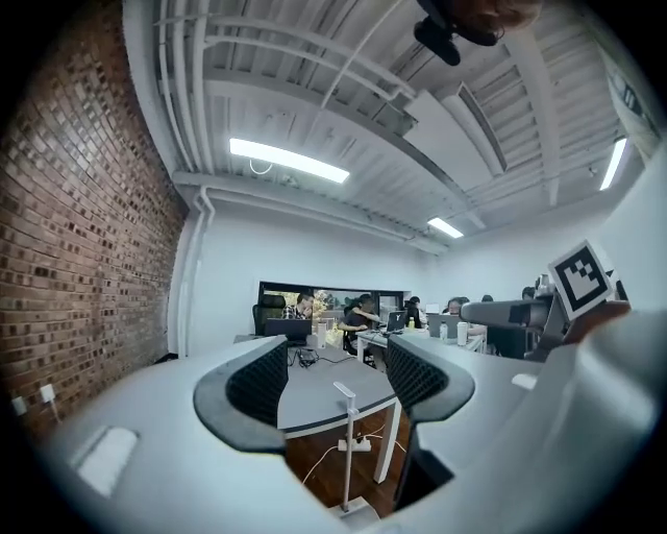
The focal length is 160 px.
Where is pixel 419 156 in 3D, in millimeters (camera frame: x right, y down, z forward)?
(1009, -1272, 1530)

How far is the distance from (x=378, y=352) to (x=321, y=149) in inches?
103.41

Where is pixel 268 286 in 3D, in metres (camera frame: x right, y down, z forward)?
(-1.091, 0.377, 2.444)

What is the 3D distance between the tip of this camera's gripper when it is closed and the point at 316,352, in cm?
111.1

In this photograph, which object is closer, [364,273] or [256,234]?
[256,234]

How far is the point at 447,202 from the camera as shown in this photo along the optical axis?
2.49 metres

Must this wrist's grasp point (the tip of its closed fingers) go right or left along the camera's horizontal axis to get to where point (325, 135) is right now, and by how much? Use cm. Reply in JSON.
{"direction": "left", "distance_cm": 11.3}

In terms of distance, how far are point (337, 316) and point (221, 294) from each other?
2029 mm

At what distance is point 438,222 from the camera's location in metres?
2.21

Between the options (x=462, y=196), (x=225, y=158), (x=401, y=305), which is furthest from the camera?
(x=401, y=305)

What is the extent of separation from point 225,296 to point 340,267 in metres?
2.00

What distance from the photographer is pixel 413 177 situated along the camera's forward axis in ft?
6.76

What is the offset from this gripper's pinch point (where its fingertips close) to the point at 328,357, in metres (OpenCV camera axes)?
(-0.048, 0.571, 0.841)

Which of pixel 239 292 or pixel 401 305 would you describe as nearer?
pixel 239 292

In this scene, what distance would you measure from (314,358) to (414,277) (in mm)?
3868

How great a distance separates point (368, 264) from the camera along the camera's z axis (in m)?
3.31

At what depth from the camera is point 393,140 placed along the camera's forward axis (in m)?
1.33

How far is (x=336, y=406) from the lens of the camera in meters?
0.45

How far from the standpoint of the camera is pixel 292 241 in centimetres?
262.2

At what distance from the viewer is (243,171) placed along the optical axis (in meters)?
2.00

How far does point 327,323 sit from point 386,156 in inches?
112.21

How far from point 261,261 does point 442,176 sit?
2.95m

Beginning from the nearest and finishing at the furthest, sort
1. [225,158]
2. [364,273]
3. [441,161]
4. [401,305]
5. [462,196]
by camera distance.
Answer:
[441,161], [225,158], [462,196], [364,273], [401,305]

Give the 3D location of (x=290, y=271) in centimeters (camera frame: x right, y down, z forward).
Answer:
(-73.7, 13.8, 252.9)

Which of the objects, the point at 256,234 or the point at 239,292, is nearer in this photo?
the point at 239,292

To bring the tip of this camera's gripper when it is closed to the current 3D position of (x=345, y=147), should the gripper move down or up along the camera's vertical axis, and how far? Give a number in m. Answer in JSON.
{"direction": "up", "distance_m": 1.472}

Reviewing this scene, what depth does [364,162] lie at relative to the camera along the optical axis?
6.175 feet
